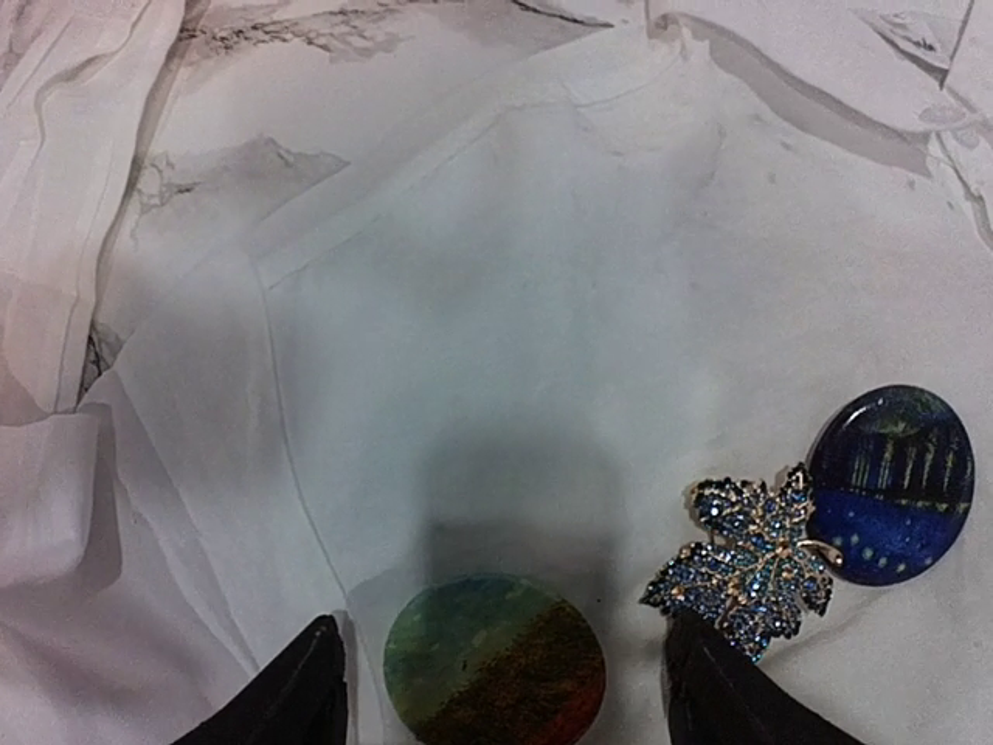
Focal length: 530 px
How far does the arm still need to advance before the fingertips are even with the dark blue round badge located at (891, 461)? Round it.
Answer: 0.01 m
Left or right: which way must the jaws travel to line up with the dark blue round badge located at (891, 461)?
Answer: right
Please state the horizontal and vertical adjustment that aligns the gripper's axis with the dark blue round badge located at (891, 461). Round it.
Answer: right by 0.08 m, up by 0.03 m
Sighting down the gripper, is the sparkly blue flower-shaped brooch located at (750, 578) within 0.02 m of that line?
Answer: no
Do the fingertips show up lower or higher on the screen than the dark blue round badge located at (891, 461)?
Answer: lower
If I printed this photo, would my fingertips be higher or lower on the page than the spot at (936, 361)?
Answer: lower
